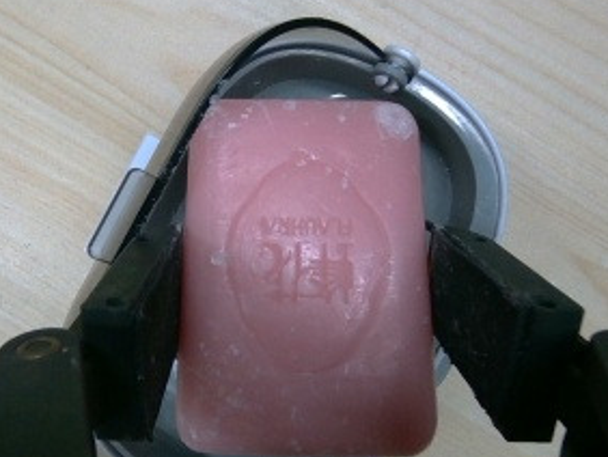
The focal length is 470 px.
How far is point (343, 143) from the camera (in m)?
0.083
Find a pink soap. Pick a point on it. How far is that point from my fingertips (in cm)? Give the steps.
Where the fingertips would meet: at (301, 257), depth ≈ 11.2 cm
Pink soap: at (307, 335), depth ≈ 8.1 cm
Ahead = object depth - fingertip depth = 8.1 - 11.2 = -3.1 cm
Right of the fingertips ≈ -0.1 cm
Down from the fingertips ≈ 1.2 cm
Distance = √(ahead² + right² + down²) = √((-3.1)² + (-0.1)² + 1.2²) = 3.3 cm
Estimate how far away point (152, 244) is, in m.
0.083
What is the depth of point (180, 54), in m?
0.162
